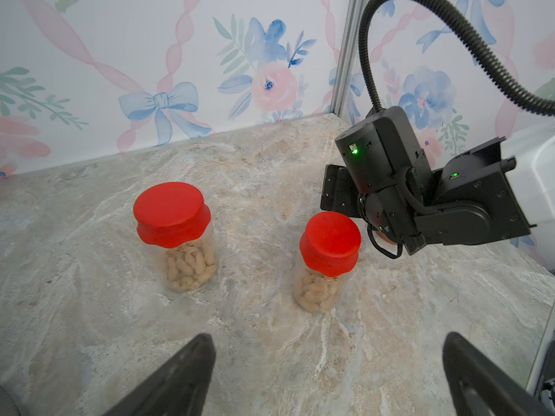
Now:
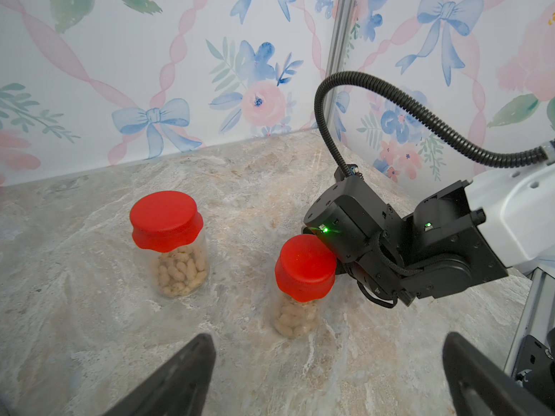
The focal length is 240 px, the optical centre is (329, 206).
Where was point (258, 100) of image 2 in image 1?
[269, 83]
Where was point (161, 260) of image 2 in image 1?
[168, 253]
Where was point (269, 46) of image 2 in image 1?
[280, 24]
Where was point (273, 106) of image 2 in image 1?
[284, 90]
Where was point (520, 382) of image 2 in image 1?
[549, 392]
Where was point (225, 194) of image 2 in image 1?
[235, 183]
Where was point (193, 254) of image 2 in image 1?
[201, 248]
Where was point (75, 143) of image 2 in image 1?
[83, 129]
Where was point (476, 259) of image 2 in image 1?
moved
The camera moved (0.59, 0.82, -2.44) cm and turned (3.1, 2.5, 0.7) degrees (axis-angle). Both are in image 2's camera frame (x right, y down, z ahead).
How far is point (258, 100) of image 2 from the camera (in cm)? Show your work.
Match in image 1: (269, 83)
Lens distortion: small, but non-square pixels can throw off triangulation
Depth by eye ≈ 65.8 cm
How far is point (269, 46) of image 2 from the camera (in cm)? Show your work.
Match in image 1: (280, 24)
Lens distortion: small, but non-square pixels can throw off triangulation
Depth by eye ≈ 59.8 cm
